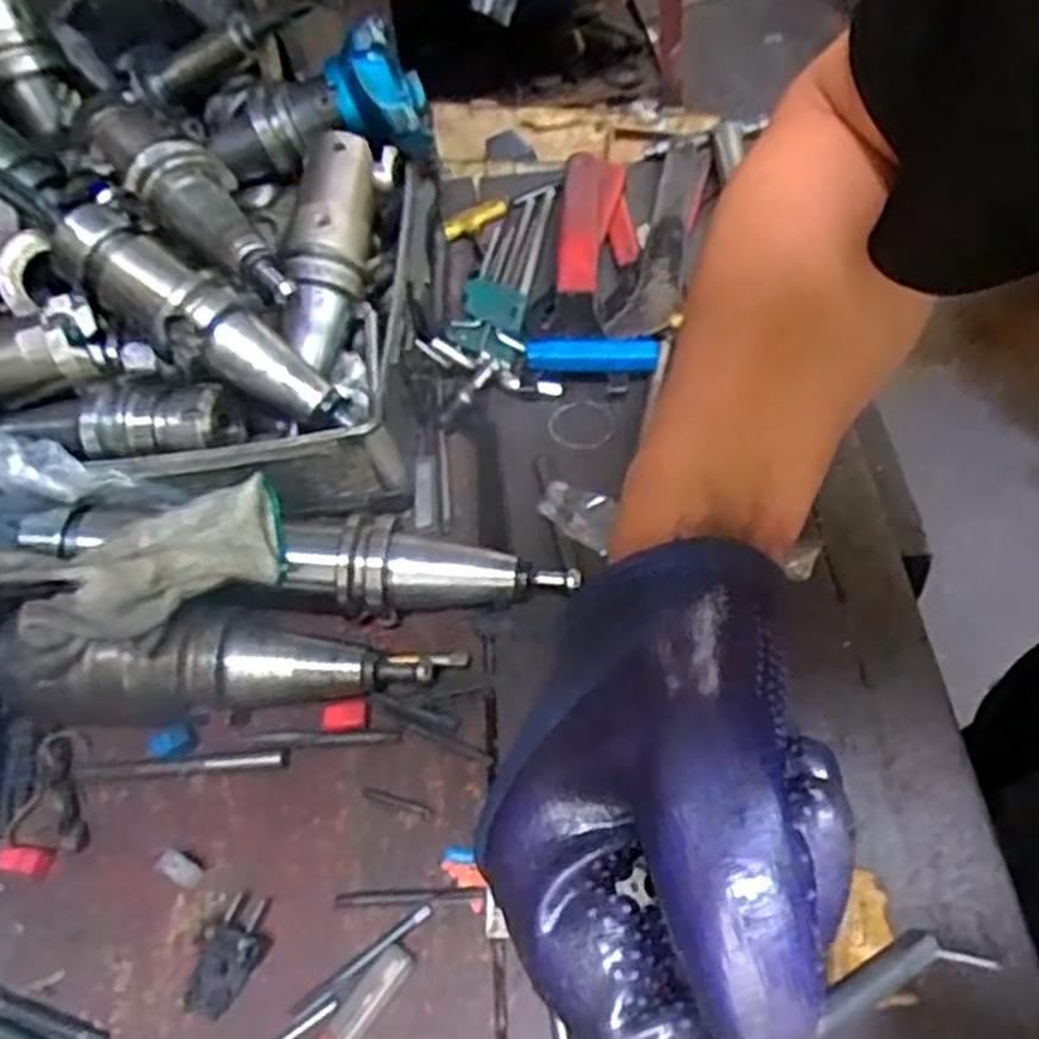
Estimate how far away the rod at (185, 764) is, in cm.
48.8
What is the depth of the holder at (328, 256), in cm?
58.1
